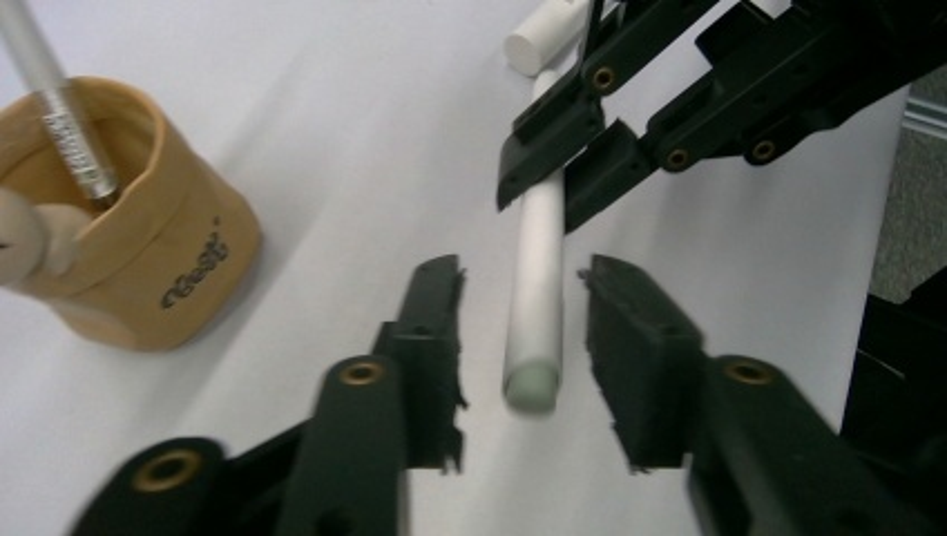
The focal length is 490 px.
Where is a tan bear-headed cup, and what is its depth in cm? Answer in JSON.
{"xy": [168, 249], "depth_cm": 17.3}
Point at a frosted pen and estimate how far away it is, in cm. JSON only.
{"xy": [534, 331], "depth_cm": 10.7}
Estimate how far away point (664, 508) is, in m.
0.182
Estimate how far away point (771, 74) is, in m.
0.119
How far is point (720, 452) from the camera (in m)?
0.064
